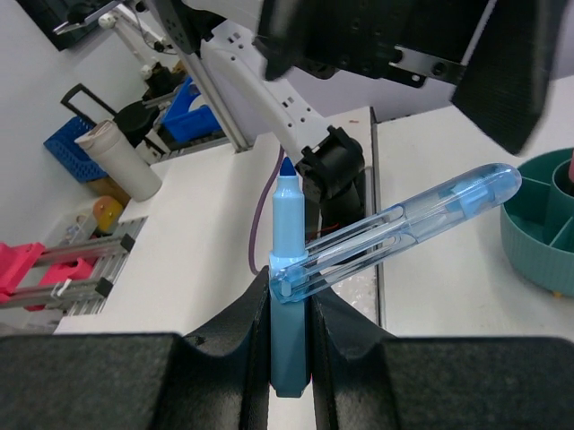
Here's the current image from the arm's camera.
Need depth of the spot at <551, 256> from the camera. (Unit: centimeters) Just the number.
32.7
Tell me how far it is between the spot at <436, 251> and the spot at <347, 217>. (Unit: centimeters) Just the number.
13.6
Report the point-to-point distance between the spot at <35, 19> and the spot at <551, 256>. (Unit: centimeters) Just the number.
301.9
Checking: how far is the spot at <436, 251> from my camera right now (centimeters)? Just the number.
47.1
